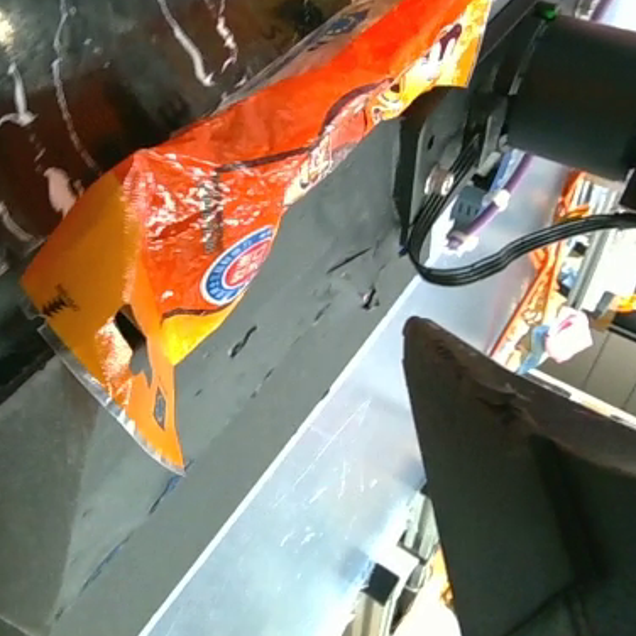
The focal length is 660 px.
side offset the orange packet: 1.6 centimeters left.
